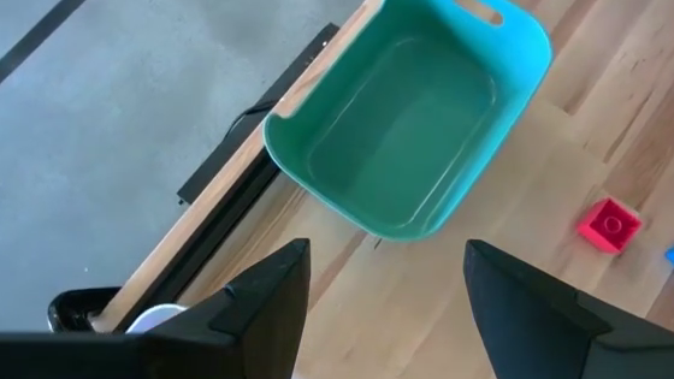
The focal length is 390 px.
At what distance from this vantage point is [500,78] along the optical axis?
33.9cm

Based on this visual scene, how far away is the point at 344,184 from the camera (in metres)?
0.339

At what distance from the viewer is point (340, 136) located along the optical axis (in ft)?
1.144

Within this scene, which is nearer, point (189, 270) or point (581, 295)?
point (581, 295)

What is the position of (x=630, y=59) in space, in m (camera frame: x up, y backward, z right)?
(0.123, -0.349, 0.276)

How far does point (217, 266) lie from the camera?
337 millimetres

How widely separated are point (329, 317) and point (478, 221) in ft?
0.488

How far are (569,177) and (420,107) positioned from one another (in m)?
0.144

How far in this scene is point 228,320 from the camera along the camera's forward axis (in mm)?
64

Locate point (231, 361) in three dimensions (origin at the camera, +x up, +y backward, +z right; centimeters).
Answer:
(-2.5, -5.7, -1.5)

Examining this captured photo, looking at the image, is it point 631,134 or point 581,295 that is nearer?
point 581,295

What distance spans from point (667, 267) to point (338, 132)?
298 mm

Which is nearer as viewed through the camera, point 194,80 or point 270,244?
point 270,244

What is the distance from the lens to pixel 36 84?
133.6cm

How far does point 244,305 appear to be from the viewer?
0.226 ft

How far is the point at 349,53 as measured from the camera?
1.070 ft

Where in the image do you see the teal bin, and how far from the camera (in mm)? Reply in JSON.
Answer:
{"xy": [406, 128], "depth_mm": 346}

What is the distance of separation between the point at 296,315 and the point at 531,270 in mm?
54
